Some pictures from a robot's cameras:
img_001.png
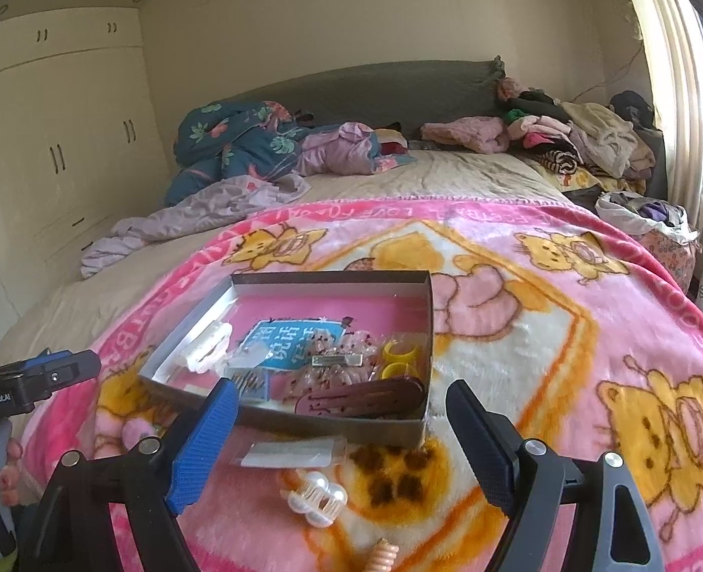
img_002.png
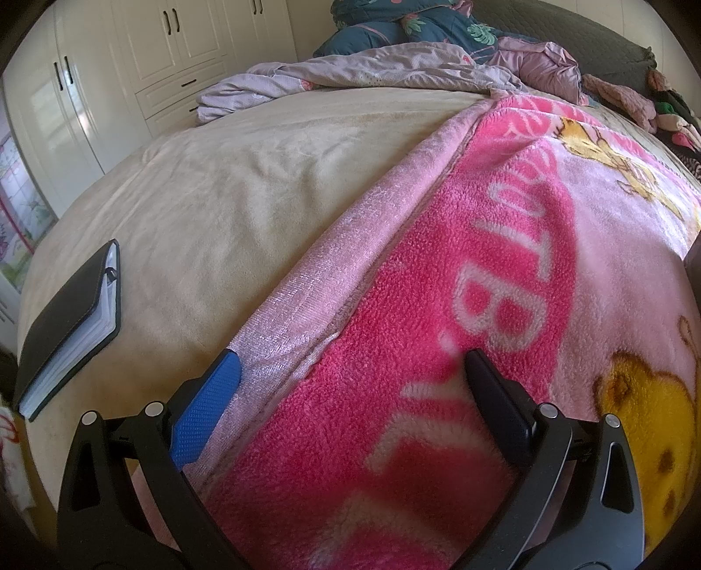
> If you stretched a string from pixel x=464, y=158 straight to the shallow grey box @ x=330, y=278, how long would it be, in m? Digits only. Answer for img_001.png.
1.197
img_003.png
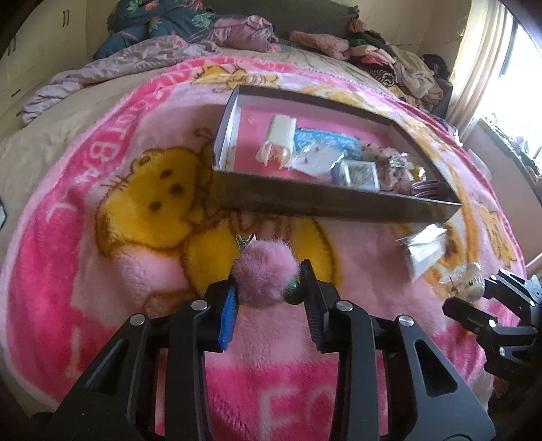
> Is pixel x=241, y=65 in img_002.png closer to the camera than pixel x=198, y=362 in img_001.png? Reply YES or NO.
NO
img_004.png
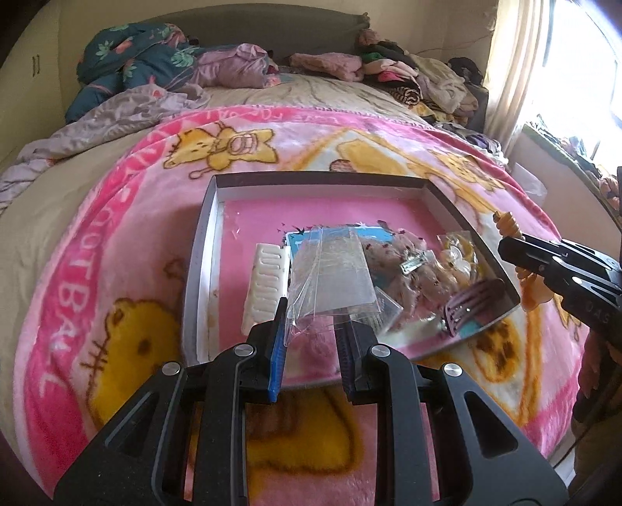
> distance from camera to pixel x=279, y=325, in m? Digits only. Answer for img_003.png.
0.126
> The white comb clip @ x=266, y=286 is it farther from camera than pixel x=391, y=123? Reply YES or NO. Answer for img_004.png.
NO
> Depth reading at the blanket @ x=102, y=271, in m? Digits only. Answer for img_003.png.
0.116
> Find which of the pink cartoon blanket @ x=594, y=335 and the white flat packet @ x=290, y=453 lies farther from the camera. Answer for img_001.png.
pink cartoon blanket
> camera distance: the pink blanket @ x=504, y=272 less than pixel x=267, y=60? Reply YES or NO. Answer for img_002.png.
YES
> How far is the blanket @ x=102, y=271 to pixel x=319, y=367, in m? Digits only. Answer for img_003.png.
0.172
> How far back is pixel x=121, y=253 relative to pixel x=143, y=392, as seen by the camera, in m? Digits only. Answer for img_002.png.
0.089
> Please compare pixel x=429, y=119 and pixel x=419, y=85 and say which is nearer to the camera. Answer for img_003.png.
pixel x=429, y=119
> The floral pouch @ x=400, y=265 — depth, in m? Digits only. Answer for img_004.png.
0.202
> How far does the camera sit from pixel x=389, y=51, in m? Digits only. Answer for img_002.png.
0.556
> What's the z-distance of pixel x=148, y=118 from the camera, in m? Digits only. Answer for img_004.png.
0.491
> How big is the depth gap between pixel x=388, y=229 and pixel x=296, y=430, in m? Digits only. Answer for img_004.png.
0.149
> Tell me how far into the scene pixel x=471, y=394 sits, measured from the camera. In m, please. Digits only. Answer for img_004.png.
0.052
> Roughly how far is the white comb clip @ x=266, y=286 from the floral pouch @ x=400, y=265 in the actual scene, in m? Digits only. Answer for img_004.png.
0.119
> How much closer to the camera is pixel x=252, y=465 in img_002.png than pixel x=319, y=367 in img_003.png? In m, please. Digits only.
0.043
